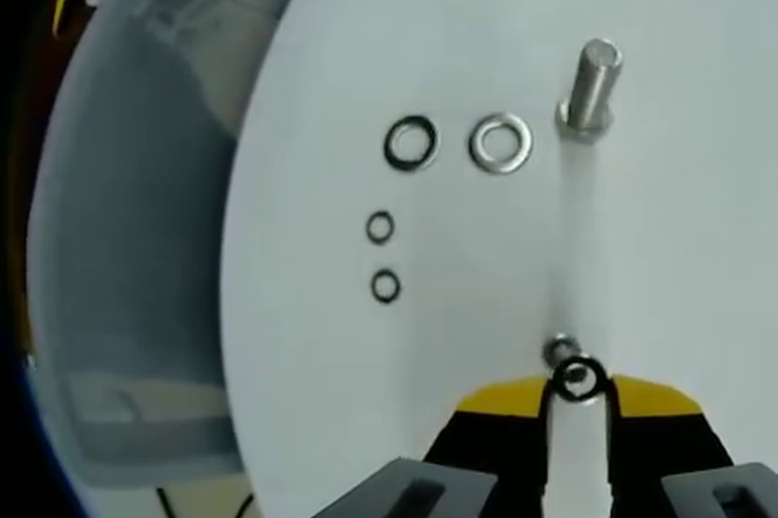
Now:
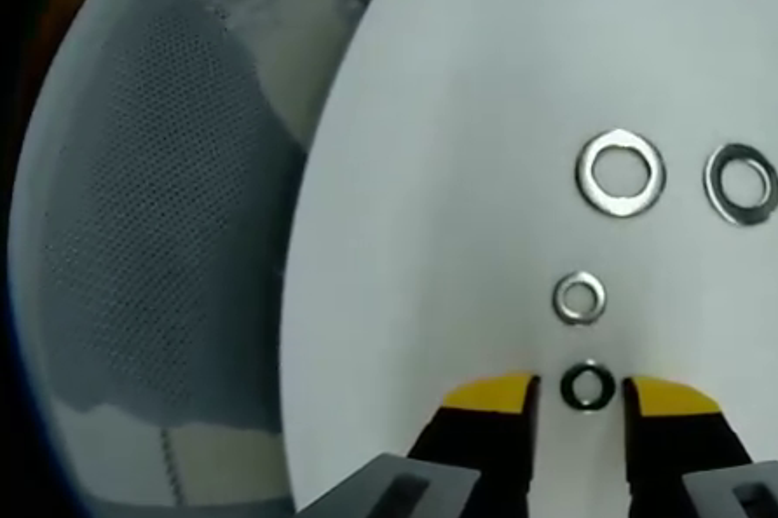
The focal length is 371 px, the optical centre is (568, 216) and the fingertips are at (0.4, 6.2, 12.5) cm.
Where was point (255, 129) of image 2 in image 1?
[198, 133]
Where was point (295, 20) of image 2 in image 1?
[230, 38]
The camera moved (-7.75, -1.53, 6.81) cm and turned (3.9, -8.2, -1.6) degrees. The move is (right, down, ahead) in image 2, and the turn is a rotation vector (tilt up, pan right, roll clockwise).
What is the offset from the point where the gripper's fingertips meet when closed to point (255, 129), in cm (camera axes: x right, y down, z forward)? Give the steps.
Match in image 1: (198, 133)
Lens distortion: too large to triangulate
Depth by eye ≈ 14.0 cm
Right of the camera ≈ -16.6 cm
Down from the camera ≈ -4.6 cm
Offset = (right, down, depth) - fingertips = (-16.6, -4.6, 14.0) - (0.4, 6.2, 12.5) = (-17.0, -10.8, 1.5) cm
Would closing now pinch that exact spot? no
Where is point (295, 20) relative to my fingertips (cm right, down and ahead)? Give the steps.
Match in image 1: (230, 38)
Lens distortion: too large to triangulate
Depth by eye ≈ 16.1 cm
Right of the camera ≈ -17.2 cm
Down from the camera ≈ -12.4 cm
Offset = (right, down, depth) - fingertips = (-17.2, -12.4, 16.1) - (0.4, 6.2, 12.5) = (-17.6, -18.6, 3.6) cm
Would closing now pinch that exact spot? no
